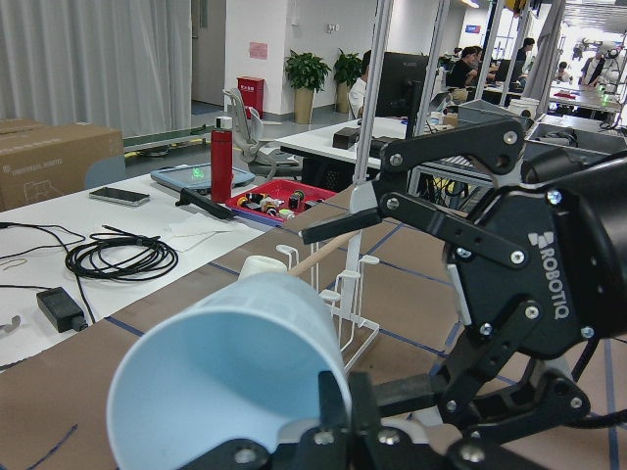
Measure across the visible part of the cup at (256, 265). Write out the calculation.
Physical size ≈ 5.2 cm
Edge pixels: (242, 268), (281, 262)
Size in the image = √((281 − 242)² + (268 − 262)²) = 39 px
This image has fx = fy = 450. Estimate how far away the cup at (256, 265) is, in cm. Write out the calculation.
Distance = focal length × physical size ÷ size in the image = 450 × 5.2 ÷ 39 = 60.0 cm
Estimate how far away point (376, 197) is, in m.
0.199
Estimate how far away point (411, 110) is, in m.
2.184
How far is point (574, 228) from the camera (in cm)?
18.5
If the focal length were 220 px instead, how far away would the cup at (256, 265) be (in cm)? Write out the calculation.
Distance = focal length × physical size ÷ size in the image = 220 × 5.2 ÷ 39 = 29.3 cm
